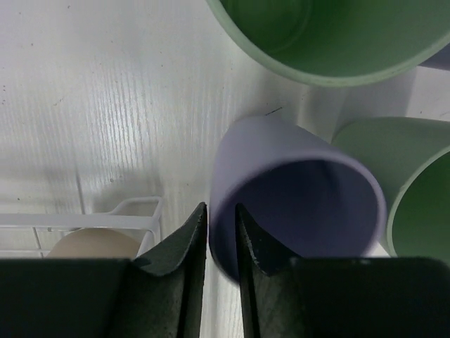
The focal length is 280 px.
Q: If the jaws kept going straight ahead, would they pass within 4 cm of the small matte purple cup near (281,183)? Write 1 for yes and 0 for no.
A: 0
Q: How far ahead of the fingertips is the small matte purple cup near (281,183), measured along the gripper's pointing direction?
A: 4.2 cm.
